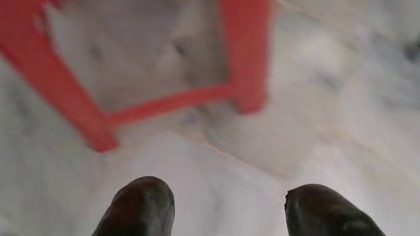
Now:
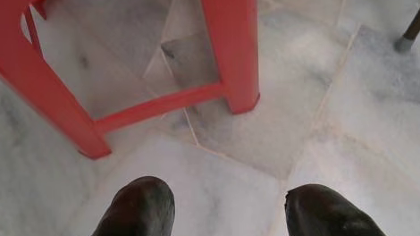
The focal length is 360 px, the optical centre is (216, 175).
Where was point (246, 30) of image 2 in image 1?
[259, 34]
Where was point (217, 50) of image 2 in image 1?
[230, 52]
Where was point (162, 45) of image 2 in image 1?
[173, 41]
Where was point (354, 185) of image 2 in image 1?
[358, 191]
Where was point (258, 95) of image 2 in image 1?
[267, 96]
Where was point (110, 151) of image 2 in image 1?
[118, 145]
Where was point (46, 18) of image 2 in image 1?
[59, 9]
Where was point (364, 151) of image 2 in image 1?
[369, 157]
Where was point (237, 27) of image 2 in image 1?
[251, 31]
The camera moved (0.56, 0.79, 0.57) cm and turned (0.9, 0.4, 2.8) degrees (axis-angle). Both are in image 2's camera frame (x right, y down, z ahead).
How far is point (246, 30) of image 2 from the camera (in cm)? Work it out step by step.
Same point in image 1: (259, 34)
Lens distortion: small
Without the rotation = (259, 34) rotated by (-0.9, -0.4, -2.8) degrees = (249, 39)
Disparity in y = 39 − 30 = 9 px, too small to triangulate
Estimated depth ≈ 42.4 cm
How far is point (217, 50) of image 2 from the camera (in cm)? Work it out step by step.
Same point in image 1: (230, 52)
Lens distortion: small
Without the rotation = (230, 52) rotated by (-0.9, -0.4, -2.8) degrees = (222, 58)
Disparity in y = 58 − 50 = 8 px, too small to triangulate
Estimated depth ≈ 43.7 cm
